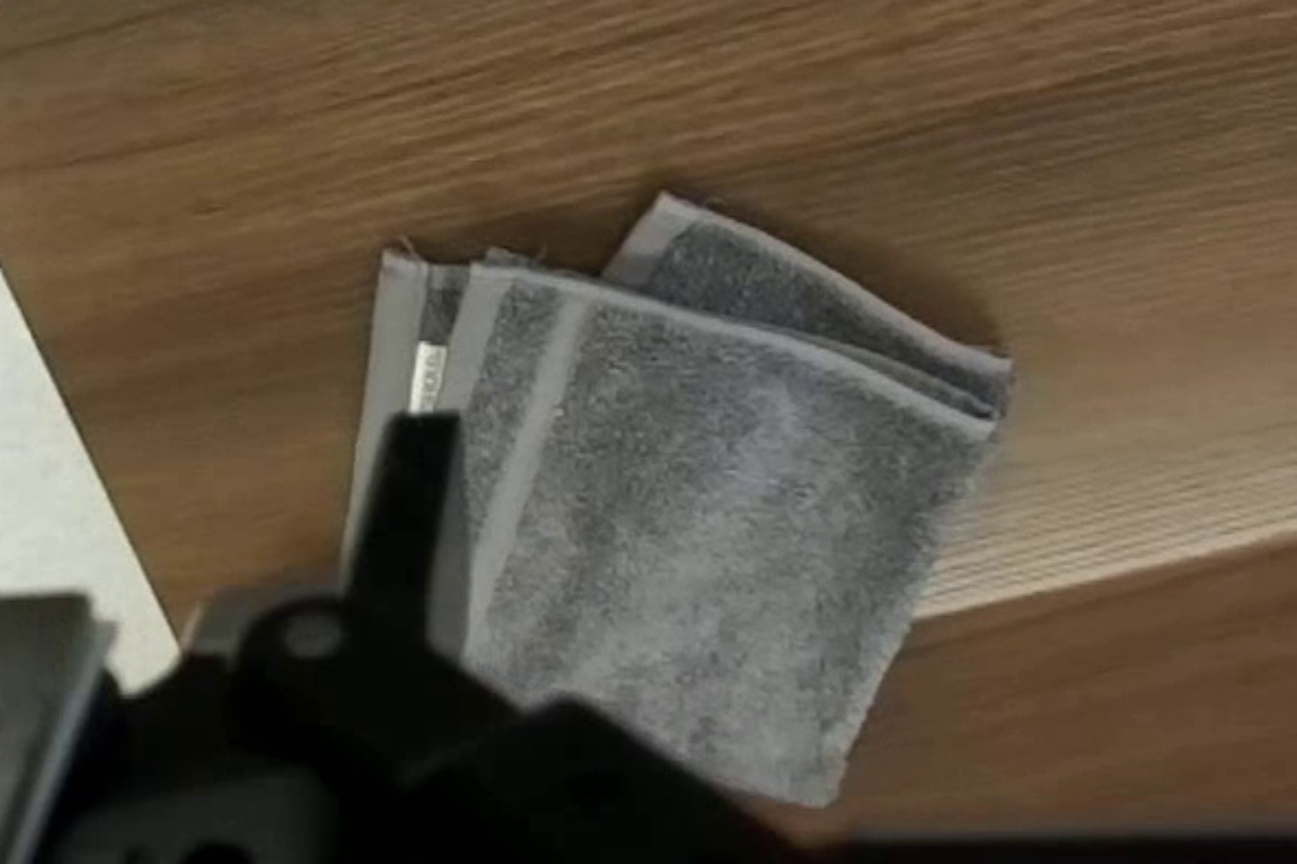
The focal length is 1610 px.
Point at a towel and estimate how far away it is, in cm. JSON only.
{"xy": [724, 504], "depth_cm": 51.5}
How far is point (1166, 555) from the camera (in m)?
0.53
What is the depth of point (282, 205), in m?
0.48
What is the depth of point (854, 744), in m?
0.56
